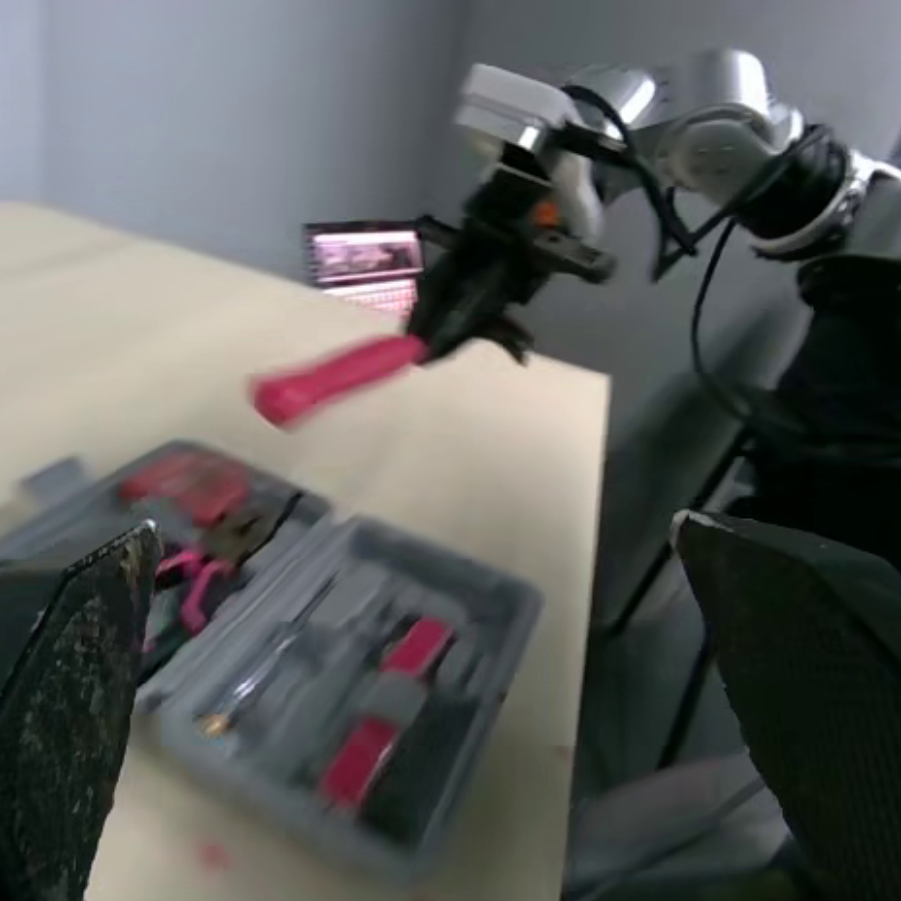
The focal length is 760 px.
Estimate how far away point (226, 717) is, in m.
0.291
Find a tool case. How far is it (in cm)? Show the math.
Location: (336, 698)
Opposite edges: (207, 627), (485, 743)
Apparent span = sqrt((485 - 207)^2 + (743 - 627)^2) = 301 px
Real span: about 12.5 cm
Distance = focal length * real span / apparent span = 760 * 12.5 / 301 = 31.6 cm
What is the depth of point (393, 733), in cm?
29.8
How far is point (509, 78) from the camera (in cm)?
30.4
